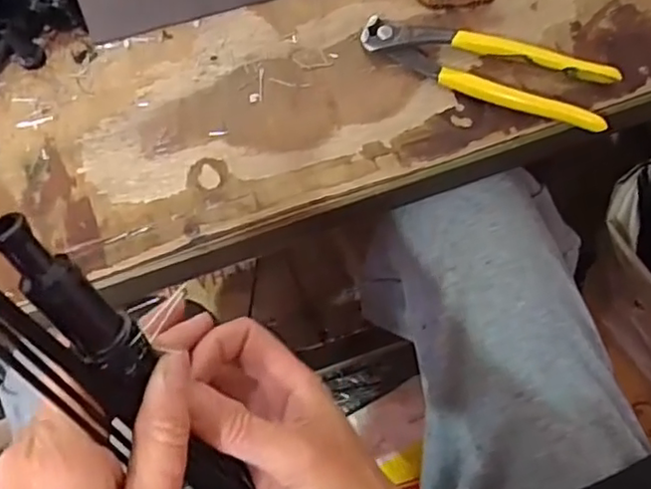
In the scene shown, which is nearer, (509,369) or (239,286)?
(509,369)

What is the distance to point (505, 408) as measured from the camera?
16.58 inches

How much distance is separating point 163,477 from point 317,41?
11.74 inches

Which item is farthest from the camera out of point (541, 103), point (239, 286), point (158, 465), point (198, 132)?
point (239, 286)

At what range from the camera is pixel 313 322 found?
110.6 centimetres

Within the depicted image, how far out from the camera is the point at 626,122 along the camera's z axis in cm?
93.3

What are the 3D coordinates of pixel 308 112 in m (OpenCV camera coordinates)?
(-0.011, -0.087, 0.419)

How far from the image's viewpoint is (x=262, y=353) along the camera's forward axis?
317mm

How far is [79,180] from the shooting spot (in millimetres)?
417

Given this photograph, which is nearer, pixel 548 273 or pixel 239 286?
pixel 548 273

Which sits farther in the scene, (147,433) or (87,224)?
(87,224)

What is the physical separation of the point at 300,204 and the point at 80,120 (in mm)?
161

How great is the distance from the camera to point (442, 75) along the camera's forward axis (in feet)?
1.32

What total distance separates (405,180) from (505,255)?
8.9 centimetres

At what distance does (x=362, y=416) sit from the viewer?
1031 mm

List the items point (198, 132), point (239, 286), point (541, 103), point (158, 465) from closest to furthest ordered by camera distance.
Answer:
1. point (158, 465)
2. point (541, 103)
3. point (198, 132)
4. point (239, 286)

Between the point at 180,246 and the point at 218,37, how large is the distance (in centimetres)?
15.3

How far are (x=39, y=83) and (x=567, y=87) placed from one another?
13.97 inches

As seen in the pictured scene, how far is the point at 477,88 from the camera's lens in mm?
396

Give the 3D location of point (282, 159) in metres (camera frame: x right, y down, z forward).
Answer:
(-0.027, -0.054, 0.410)

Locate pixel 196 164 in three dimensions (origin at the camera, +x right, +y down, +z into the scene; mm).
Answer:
(-82, -51, 412)

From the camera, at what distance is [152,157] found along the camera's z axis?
1.376ft
